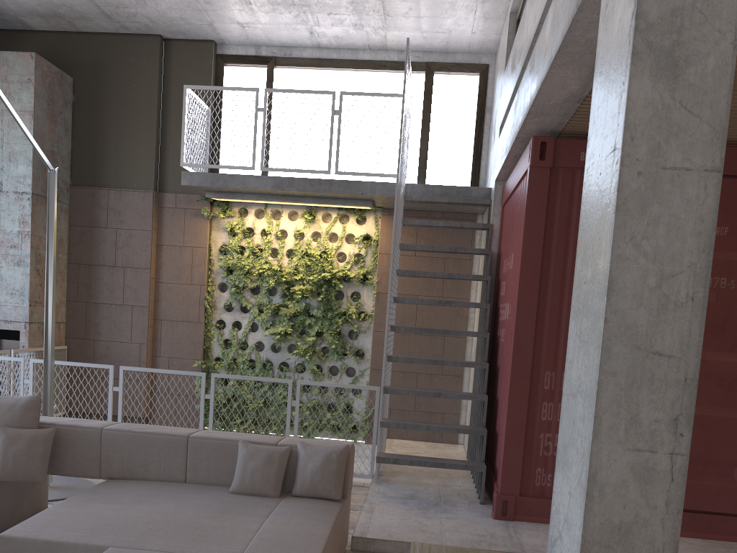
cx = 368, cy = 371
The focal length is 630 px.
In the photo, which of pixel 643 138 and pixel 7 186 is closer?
pixel 643 138

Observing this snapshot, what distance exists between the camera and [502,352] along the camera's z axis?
5.92m

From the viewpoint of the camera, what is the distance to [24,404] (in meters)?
4.30

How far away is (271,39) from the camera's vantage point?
8.09 metres

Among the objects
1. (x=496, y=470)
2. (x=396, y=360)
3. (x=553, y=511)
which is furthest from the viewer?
(x=396, y=360)

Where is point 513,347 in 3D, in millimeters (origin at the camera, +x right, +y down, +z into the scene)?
(1175, -196, 5113)

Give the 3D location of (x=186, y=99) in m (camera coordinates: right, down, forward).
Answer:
(-2.14, -3.21, 7.44)

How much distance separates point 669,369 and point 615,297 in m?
0.31

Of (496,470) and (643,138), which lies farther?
(496,470)

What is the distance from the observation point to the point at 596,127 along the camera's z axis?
8.17 ft

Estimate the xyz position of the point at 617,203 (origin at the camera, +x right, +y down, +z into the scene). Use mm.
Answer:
(844, -569, 2137)

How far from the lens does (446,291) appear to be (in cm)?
815

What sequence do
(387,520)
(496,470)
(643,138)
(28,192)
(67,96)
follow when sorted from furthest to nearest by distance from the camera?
(67,96)
(28,192)
(496,470)
(387,520)
(643,138)

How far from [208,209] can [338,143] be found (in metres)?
2.09

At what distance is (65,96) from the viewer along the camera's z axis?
816 centimetres

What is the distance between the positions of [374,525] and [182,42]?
6921 mm

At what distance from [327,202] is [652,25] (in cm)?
582

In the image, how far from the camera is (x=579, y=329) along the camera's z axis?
250cm

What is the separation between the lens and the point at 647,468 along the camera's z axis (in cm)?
220

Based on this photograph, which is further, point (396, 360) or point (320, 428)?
point (320, 428)

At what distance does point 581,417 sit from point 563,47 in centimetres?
228

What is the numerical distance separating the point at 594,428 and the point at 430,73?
715 centimetres

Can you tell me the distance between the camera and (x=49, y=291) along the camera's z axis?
17.5 feet
